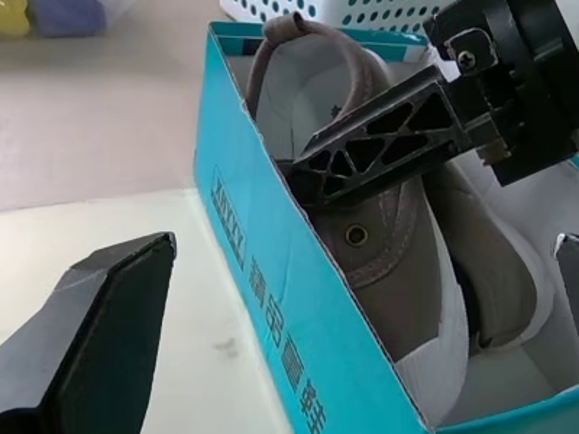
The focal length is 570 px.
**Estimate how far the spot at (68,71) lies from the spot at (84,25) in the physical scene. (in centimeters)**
Approximately 4.9 cm.

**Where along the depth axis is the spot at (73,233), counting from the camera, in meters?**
About 0.287 m.

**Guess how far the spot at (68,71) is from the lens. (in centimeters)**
41.0 cm or so.

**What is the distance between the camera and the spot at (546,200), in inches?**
9.6 in from the camera.

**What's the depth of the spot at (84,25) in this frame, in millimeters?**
Looks like 436 mm.

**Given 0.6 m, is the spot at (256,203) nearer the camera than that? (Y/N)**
Y

